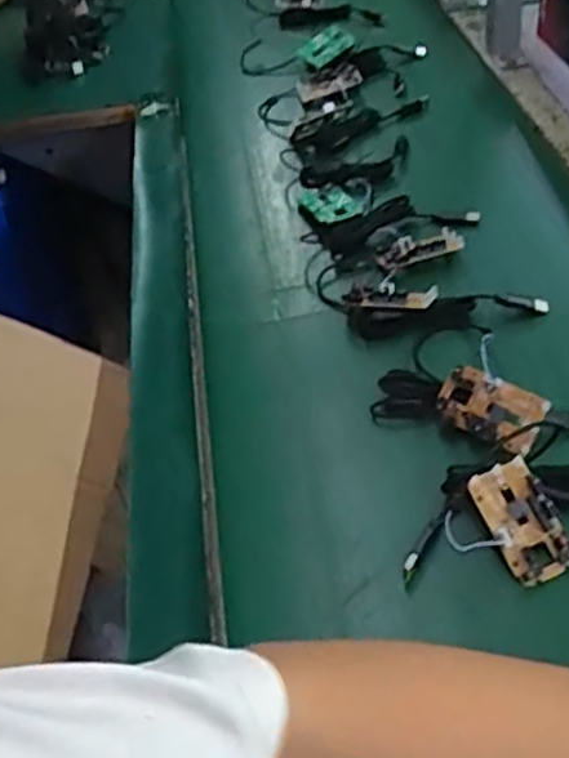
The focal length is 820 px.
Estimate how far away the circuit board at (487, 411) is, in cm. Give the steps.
Opposite edges: (441, 385), (539, 430)
True span ≈ 8.0 cm
Span in pixels = √((539 - 441)² + (430 - 385)²) = 108 px
Distance from the camera = focal length × true span / span in pixels = 820 × 8.0 / 108 = 60.7 cm
